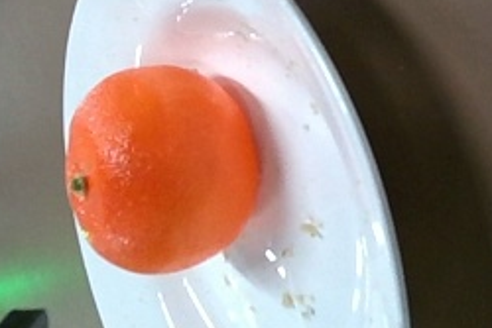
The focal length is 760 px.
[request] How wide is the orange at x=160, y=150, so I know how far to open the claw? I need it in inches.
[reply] 2.5
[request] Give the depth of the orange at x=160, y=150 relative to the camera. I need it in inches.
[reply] 9.4
